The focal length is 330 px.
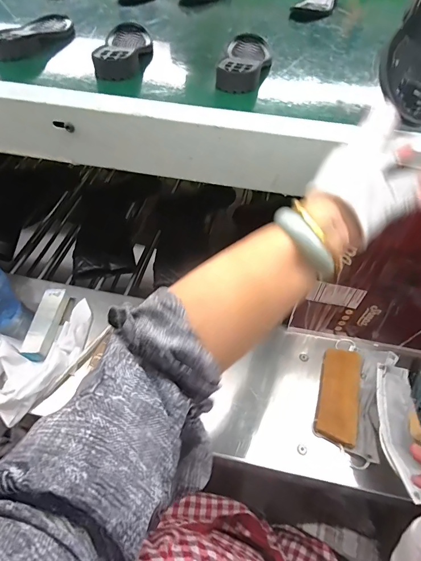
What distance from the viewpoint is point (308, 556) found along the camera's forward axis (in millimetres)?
487

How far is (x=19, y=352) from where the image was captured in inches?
21.07

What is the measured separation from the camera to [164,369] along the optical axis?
0.822 feet

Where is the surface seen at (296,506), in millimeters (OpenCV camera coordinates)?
(151, 396, 585)

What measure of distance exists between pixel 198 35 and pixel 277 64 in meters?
0.191

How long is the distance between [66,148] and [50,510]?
0.418 m

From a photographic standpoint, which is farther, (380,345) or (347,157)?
(380,345)

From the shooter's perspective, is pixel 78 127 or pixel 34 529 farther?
pixel 78 127

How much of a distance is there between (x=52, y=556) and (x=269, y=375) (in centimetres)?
69.9

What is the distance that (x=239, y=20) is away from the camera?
685 mm

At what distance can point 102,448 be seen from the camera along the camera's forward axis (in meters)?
0.186

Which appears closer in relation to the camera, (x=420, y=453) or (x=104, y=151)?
(x=420, y=453)

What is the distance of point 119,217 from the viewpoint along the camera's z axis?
35.26 inches

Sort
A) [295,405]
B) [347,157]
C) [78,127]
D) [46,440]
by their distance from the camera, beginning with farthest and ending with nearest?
[295,405], [78,127], [347,157], [46,440]

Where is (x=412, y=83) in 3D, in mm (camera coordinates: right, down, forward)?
(221, -216, 366)

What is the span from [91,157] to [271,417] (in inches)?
25.65

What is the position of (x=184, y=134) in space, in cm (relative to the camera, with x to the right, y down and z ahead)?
(-3.1, -17.5, 40.0)

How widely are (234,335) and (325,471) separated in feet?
1.802

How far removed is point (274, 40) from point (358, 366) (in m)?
0.580

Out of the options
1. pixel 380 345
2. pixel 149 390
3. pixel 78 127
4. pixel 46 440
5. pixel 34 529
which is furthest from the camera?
pixel 380 345

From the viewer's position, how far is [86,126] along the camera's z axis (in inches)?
16.41

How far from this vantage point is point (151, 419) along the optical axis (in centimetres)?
21.9

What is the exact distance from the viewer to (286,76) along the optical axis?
1.657 ft
